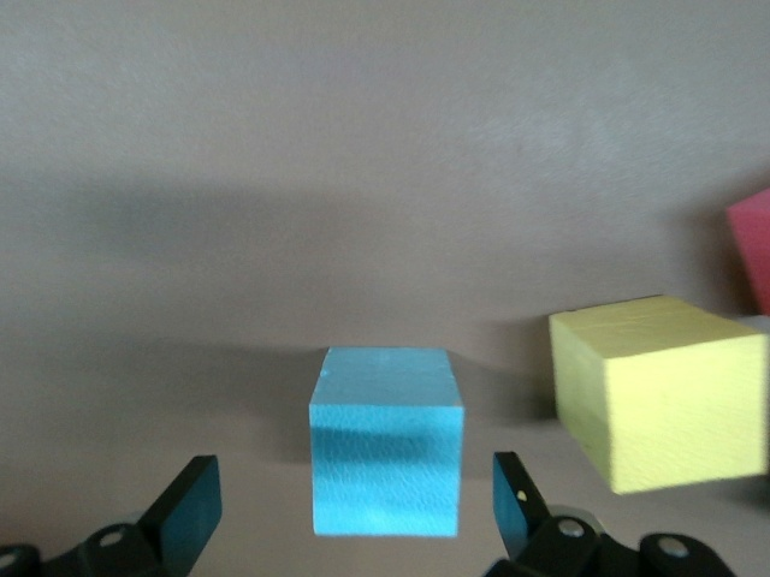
**Which side edge of the image is the teal block at pixel (386,405) not nearer to than the small matte yellow foam cube at pixel (662,379), right or left?**
right

**Looking at the front of a transparency of this image, is the teal block at pixel (386,405) on the left or right of the small matte yellow foam cube at pixel (662,379)?**
left

